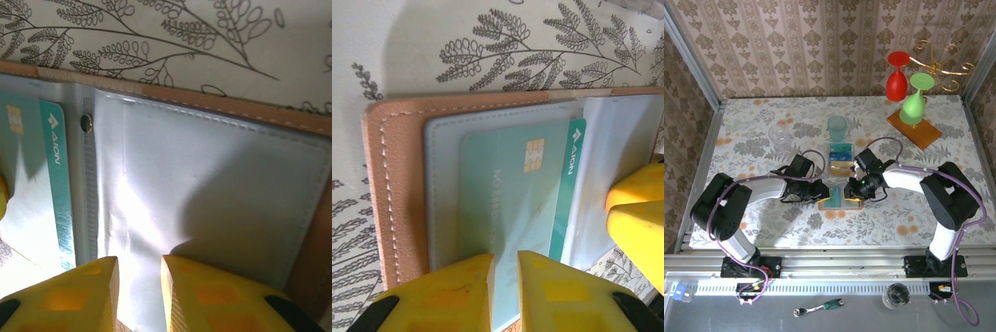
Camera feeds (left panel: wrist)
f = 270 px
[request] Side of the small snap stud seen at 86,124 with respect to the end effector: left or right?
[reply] Left.
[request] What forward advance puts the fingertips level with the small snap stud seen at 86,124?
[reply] 19 millimetres.
